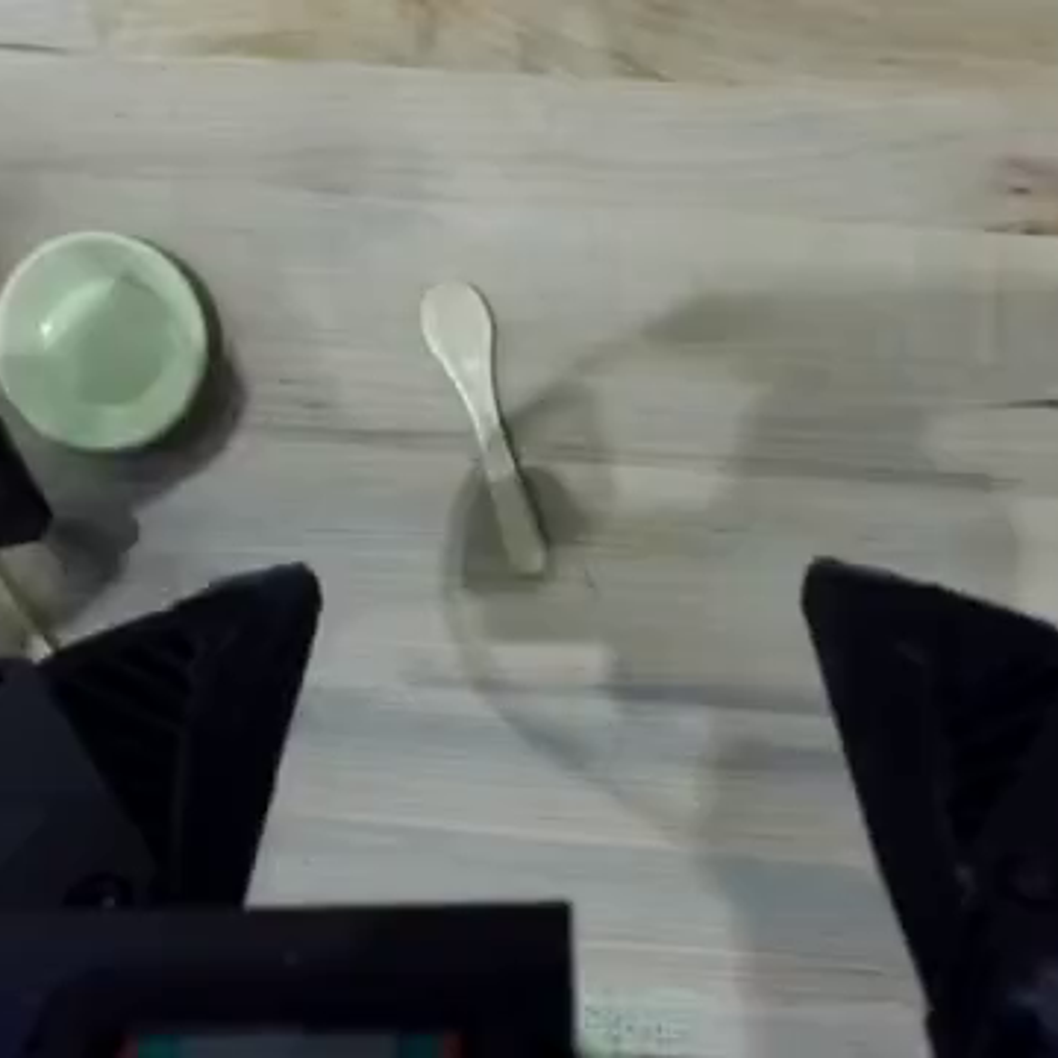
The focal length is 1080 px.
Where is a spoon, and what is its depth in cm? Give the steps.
Position in the image: (456, 318)
Endpoints: (447, 283), (516, 572)
Size in the image = sqrt((516 - 447)**2 + (572 - 283)**2) = 297 px
Actual size ~ 10.9 cm
Distance = focal length * actual size / size in the image = 1080 * 10.9 / 297 = 39.6 cm
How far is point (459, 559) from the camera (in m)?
0.404
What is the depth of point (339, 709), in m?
0.413
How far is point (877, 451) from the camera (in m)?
0.391
